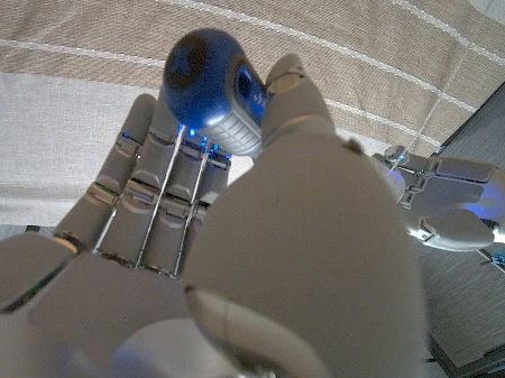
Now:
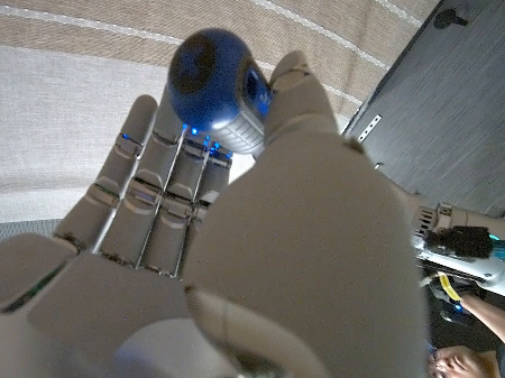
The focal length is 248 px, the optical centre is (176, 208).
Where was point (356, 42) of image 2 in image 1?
[437, 83]
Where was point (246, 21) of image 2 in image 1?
[321, 65]
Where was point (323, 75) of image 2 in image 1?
[397, 115]
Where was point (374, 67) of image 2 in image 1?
[457, 109]
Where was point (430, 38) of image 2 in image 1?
out of view
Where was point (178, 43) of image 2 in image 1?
hidden
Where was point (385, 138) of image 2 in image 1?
hidden
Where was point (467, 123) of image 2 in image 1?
out of view
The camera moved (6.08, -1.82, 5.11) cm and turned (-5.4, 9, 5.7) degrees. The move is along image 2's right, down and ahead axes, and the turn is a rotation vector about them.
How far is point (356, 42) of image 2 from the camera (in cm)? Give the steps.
In image 1: (437, 83)
Lens distortion: small, but non-square pixels can throw off triangulation
Depth by eye ≈ 70.3 cm
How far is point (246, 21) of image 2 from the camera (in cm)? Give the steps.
In image 1: (321, 65)
Lens distortion: small, but non-square pixels can throw off triangulation
Depth by eye ≈ 56.3 cm
